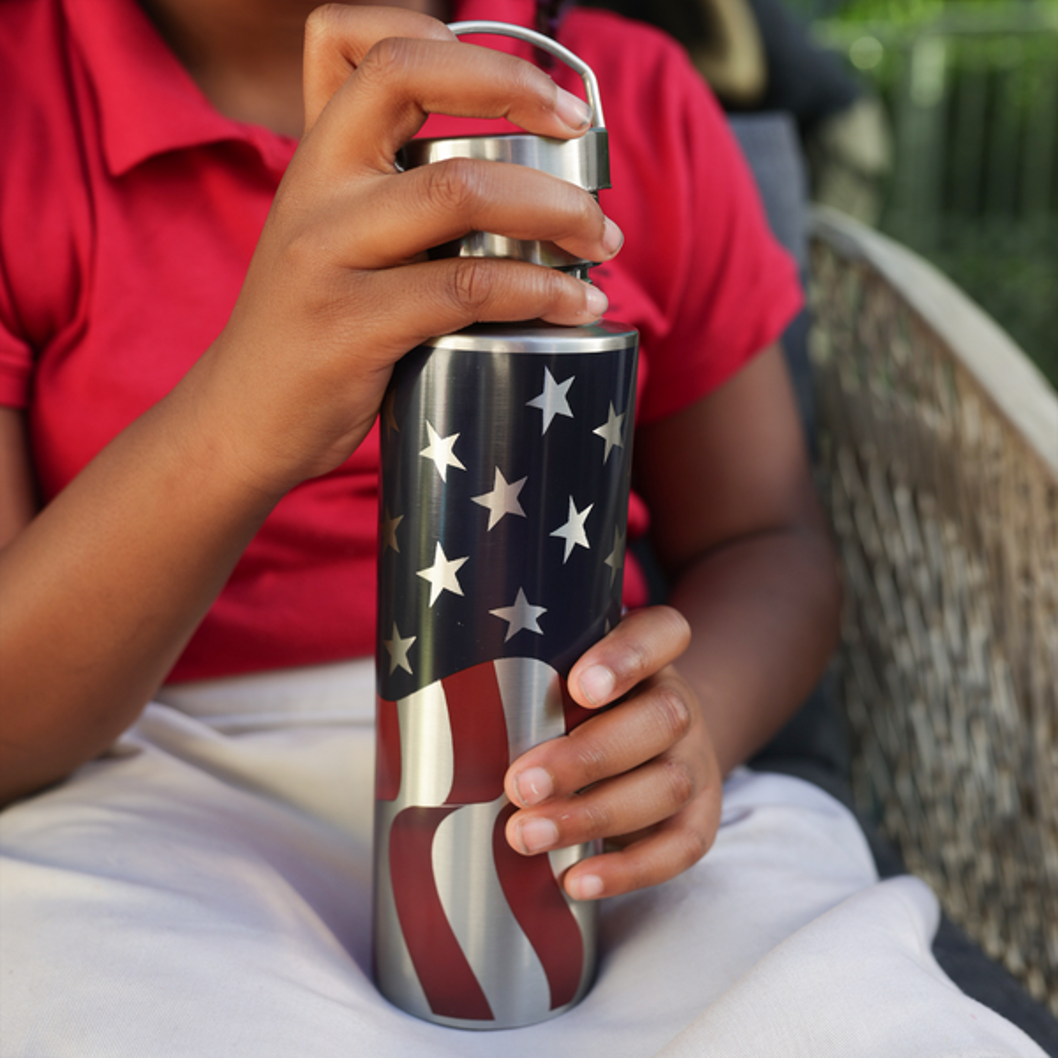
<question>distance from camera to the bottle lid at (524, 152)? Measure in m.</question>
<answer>0.462 meters</answer>
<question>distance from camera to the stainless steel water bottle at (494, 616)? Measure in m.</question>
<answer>0.484 meters</answer>
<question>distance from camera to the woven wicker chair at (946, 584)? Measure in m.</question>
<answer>0.801 meters</answer>
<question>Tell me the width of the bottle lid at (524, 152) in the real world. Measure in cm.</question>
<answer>5.5 centimeters</answer>
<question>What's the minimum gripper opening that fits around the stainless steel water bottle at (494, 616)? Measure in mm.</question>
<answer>65 millimeters</answer>
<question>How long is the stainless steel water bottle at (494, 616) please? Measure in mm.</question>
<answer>278 millimeters</answer>
